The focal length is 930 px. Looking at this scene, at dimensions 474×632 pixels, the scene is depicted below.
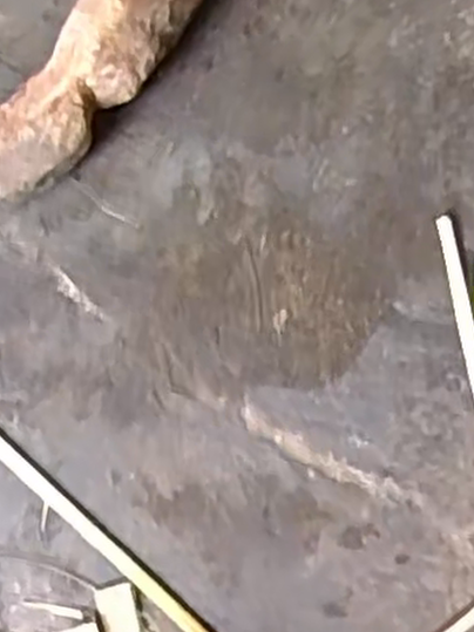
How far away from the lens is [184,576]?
546 mm

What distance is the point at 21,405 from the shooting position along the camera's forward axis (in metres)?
0.538

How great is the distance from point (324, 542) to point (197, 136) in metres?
0.245

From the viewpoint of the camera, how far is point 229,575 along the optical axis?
55.1 cm

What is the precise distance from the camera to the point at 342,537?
1.801ft

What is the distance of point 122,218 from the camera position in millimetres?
542

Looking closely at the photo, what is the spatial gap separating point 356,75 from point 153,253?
15.9 cm

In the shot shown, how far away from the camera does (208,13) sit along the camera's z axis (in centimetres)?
54.8

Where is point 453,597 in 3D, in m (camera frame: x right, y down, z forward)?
(0.122, 0.158, 0.555)

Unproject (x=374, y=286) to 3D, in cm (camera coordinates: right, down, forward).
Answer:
(8.0, -1.8, 54.9)

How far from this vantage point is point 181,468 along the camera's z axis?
54.7cm

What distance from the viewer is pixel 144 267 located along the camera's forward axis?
543 mm

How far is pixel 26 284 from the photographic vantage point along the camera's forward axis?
0.541 meters

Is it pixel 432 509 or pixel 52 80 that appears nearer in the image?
pixel 52 80

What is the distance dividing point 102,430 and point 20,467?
0.050 meters

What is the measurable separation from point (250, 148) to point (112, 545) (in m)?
0.241

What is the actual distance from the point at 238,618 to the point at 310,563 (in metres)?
0.051

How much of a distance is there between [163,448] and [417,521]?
0.150 metres

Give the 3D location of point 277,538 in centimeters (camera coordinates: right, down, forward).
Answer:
(2.3, 12.7, 55.5)
